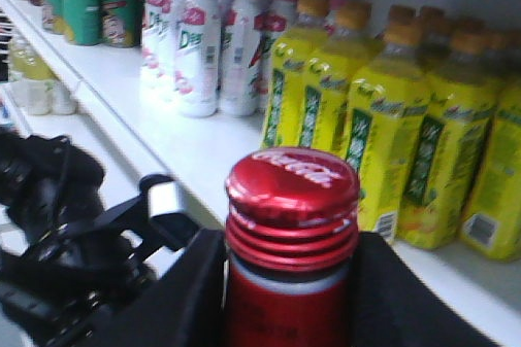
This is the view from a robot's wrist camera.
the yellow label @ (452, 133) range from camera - 17.7 inches
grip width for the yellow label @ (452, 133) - 2.3 inches
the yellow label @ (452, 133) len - 6.4 inches
